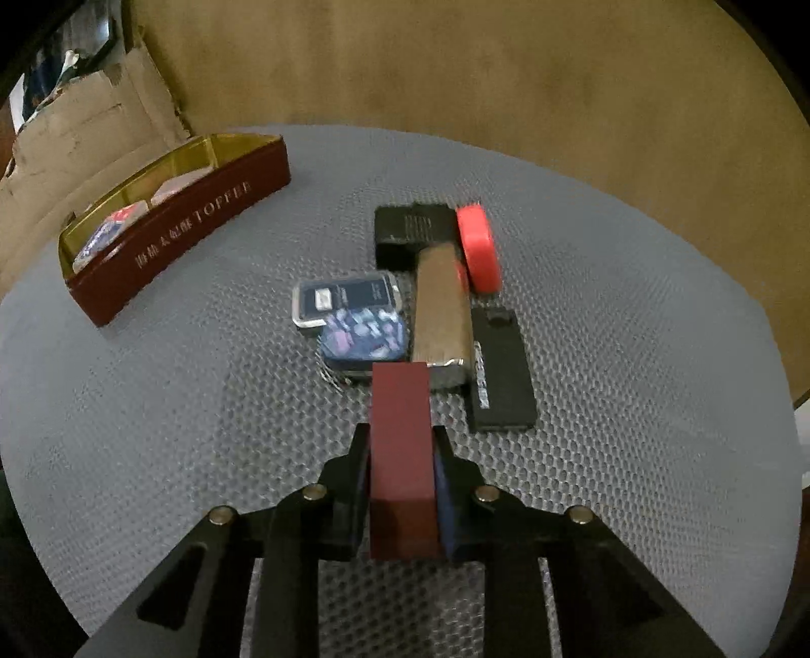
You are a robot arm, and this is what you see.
Would you mind estimating how wide the long dark-red rectangular block located at <401, 446> is (cm)? Format: JSON
Answer:
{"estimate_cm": 2.1}
Could you check which is nearer to the camera, the little blue patterned tin located at <363, 338> or the long dark-red rectangular block located at <401, 446>? Format: JSON
Answer:
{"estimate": "long dark-red rectangular block"}
Give me the direct distance from the tan flat bar located at <441, 309> to the little blue patterned tin located at <363, 338>. (Unit: cm) Format: JSON
Answer:
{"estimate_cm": 4.0}
